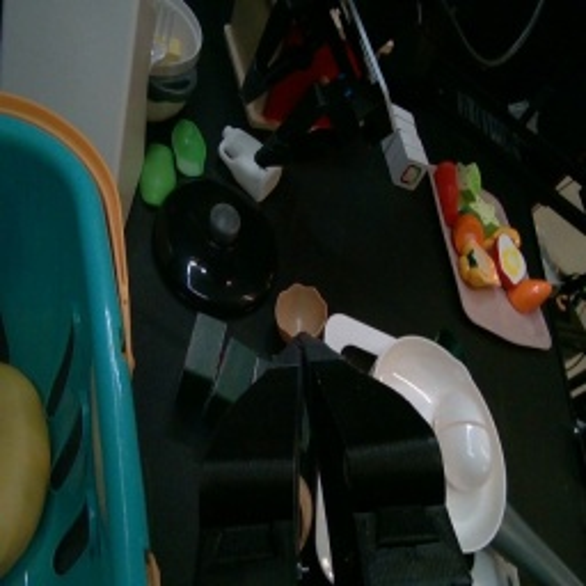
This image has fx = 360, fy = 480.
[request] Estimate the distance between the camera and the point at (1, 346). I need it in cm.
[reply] 25.4cm.
